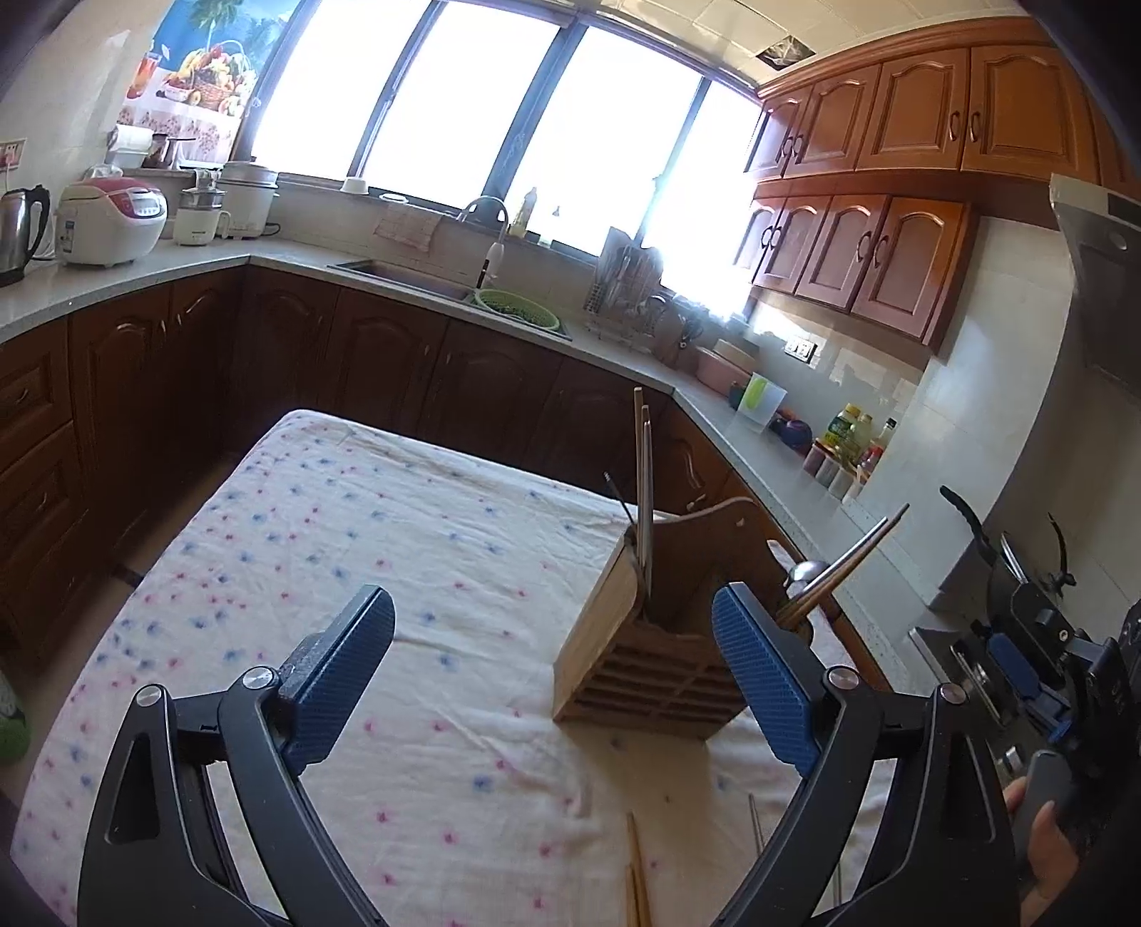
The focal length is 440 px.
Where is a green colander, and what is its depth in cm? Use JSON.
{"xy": [505, 301], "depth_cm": 146.4}
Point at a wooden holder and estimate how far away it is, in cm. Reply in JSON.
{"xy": [640, 661], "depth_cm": 25.2}
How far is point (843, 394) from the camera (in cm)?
125.1
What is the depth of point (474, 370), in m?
1.264
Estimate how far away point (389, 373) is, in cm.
124.1
